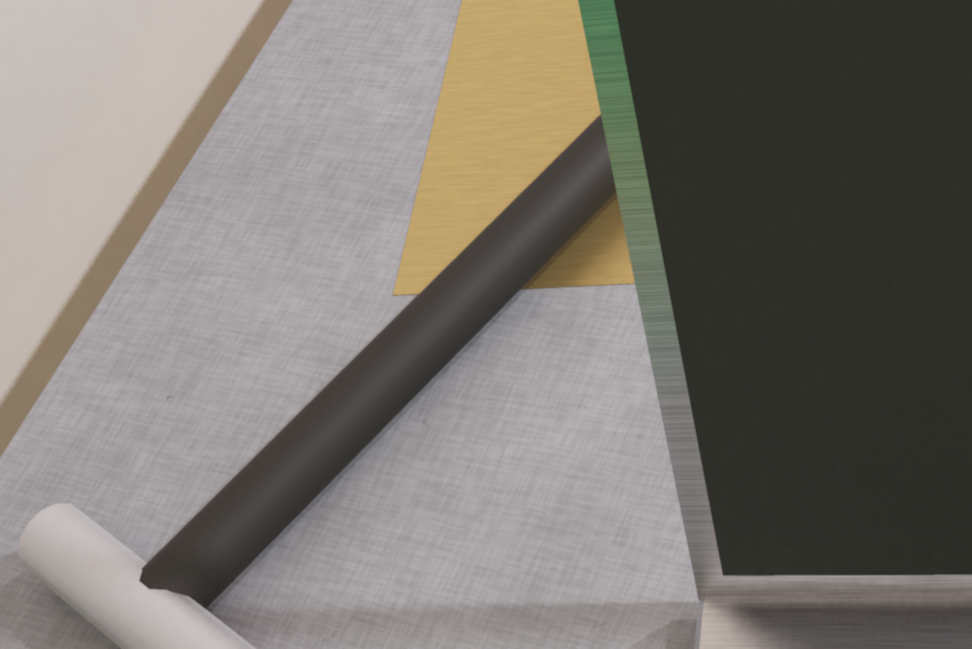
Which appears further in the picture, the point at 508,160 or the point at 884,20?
the point at 508,160

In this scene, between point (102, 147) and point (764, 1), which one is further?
point (102, 147)

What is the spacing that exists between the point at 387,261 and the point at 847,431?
242mm

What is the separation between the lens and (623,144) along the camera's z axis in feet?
1.62

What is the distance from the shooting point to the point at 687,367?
532mm

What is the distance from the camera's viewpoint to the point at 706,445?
1.797 feet

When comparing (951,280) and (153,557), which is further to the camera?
(153,557)

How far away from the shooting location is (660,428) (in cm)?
64.4

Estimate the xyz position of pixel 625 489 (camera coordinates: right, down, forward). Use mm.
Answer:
(46, 54, 632)

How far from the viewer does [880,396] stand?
0.52m

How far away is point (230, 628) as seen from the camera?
2.024ft

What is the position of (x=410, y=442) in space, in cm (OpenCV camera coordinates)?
(-2.6, 4.1, 66.8)

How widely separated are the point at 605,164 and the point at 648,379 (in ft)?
0.29

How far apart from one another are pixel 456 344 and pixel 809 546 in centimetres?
16.2

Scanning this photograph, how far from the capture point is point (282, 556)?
651mm

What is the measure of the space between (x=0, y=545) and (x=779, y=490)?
11.49 inches

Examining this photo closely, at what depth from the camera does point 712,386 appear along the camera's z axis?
0.53 m
